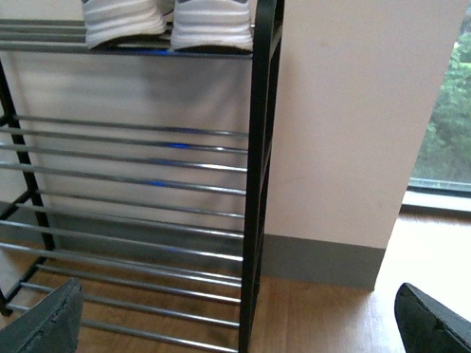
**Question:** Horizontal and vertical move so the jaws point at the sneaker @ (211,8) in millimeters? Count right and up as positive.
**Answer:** (-6, +55)

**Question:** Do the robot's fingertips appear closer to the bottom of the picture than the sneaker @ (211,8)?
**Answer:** yes

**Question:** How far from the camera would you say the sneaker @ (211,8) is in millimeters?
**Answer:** 367

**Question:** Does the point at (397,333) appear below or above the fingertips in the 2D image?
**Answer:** below

